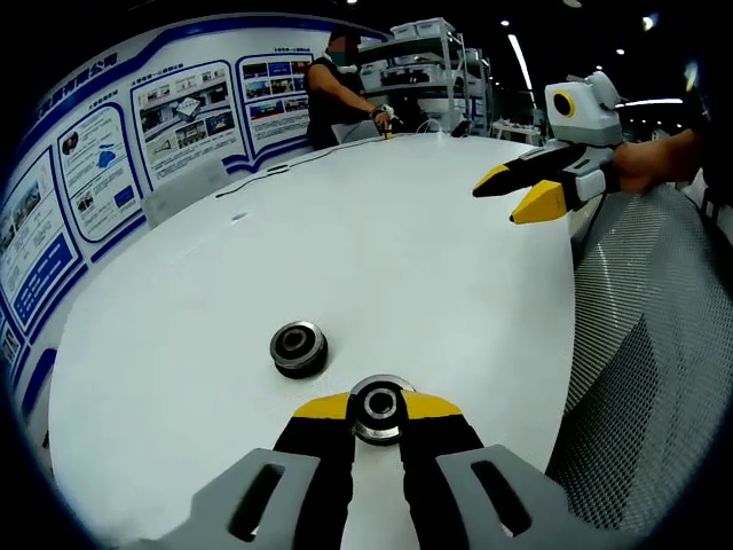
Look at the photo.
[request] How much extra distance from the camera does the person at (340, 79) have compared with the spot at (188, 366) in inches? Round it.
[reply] 39
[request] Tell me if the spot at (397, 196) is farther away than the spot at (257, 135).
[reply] No.
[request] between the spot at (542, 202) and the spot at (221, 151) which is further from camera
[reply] spot at (221, 151)
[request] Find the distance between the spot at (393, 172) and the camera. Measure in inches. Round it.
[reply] 22
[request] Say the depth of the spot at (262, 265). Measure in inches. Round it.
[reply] 11
